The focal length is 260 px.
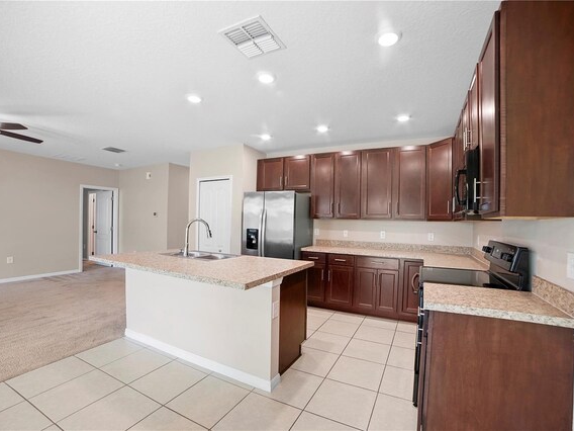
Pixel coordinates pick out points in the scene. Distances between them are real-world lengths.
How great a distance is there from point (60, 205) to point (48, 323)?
3740mm

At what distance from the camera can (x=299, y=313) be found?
2461 mm

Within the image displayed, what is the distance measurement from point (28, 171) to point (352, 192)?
6.47 meters

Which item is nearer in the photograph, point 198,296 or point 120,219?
point 198,296

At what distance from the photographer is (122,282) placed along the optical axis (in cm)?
531

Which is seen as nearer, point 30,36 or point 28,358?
point 30,36

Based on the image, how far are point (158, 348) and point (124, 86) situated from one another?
257cm

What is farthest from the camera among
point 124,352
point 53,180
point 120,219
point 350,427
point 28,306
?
point 120,219

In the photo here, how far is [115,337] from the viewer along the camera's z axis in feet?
9.65

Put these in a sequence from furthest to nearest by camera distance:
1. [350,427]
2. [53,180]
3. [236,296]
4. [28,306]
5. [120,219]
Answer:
[120,219] > [53,180] > [28,306] > [236,296] > [350,427]

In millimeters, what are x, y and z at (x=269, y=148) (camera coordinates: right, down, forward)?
(-294, -1183, 4601)

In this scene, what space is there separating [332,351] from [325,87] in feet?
8.50

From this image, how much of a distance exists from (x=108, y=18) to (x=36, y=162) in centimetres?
569

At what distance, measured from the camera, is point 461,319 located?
1.28 m

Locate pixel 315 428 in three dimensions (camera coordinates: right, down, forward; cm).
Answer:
(19, 136, 165)

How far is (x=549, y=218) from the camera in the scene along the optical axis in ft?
4.01

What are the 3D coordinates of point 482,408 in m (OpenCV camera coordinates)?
(0.97, 0.95, 1.24)

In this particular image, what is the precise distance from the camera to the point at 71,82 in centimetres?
251

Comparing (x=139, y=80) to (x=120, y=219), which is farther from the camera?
(x=120, y=219)

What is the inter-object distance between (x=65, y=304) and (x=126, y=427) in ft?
11.0

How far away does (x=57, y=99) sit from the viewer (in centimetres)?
291

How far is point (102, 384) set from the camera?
6.93 feet

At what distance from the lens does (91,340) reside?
2.87 metres
